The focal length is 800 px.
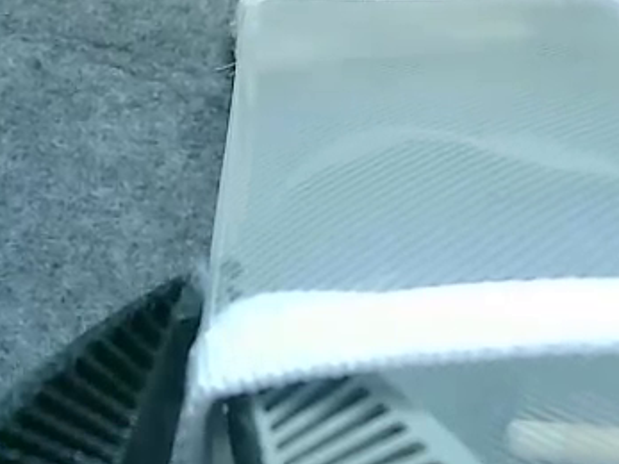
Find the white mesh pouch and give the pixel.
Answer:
[459,157]

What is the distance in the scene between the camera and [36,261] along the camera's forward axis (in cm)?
26.2

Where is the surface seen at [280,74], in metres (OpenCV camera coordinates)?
(-0.009, -0.052, 0.263)

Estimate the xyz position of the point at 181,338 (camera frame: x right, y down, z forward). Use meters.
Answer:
(-0.019, 0.016, 0.119)

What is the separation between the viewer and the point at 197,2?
278 millimetres

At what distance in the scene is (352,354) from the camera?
10.6 centimetres

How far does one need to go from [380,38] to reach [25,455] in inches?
8.07

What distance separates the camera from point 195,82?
27.3 cm

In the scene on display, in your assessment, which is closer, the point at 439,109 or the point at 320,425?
the point at 320,425

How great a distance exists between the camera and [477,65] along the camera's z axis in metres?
0.266

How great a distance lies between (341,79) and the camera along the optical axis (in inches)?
10.28

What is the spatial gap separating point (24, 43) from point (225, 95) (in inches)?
2.93

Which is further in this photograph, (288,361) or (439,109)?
(439,109)

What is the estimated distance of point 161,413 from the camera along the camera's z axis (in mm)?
109

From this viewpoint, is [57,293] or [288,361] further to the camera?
[57,293]

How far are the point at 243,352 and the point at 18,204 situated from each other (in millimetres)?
182

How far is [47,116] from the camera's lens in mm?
270

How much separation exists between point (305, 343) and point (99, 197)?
0.175 metres
